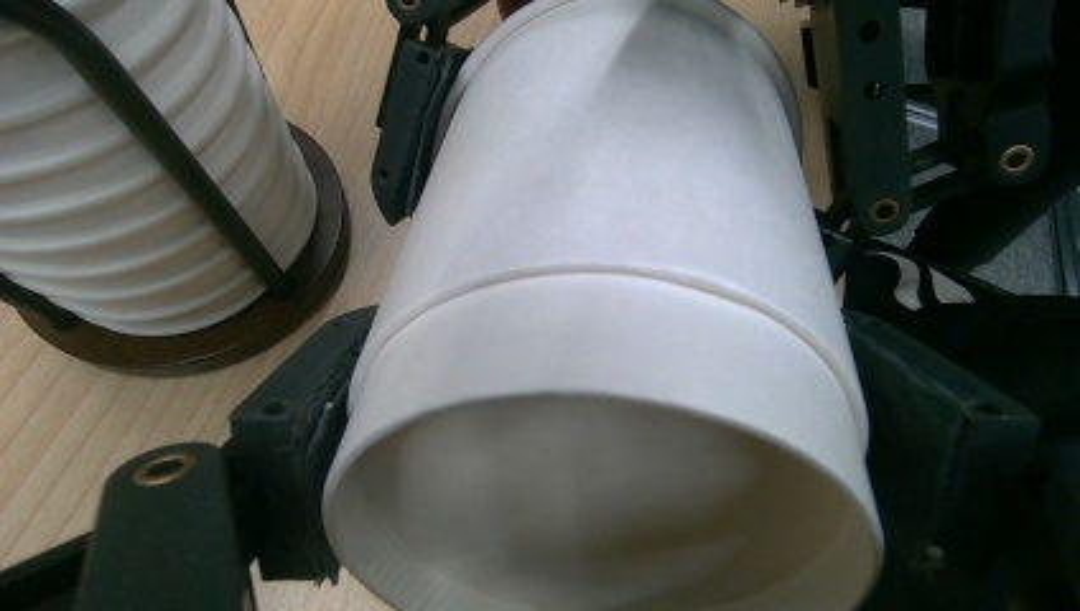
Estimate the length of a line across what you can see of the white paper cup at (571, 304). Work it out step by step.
Physical size ≈ 5.5 cm
Edges: (381, 306), (835, 303)
Size in pixels = √((835 - 381)² + (306 - 303)²) = 454 px
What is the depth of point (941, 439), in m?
0.064
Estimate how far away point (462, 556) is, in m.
0.083
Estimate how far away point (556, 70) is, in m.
0.079
